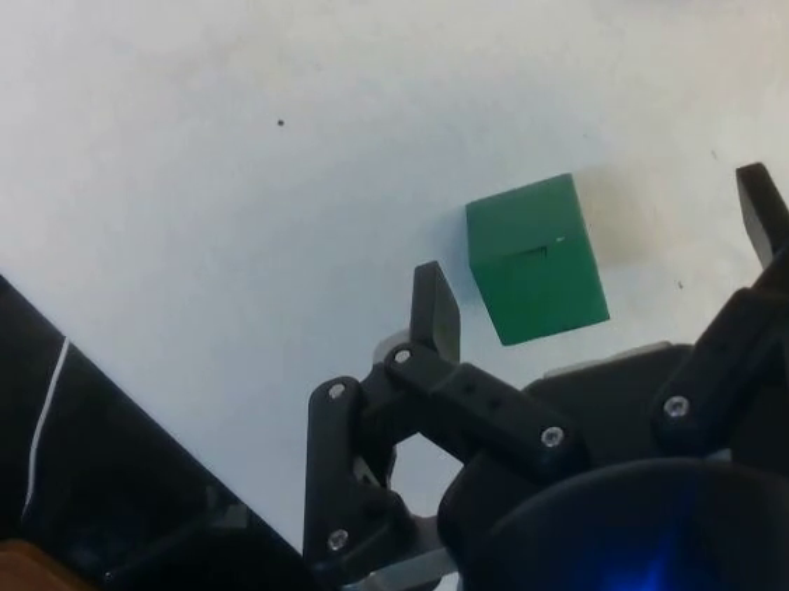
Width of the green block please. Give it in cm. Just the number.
5.0
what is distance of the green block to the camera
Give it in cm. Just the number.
35.3
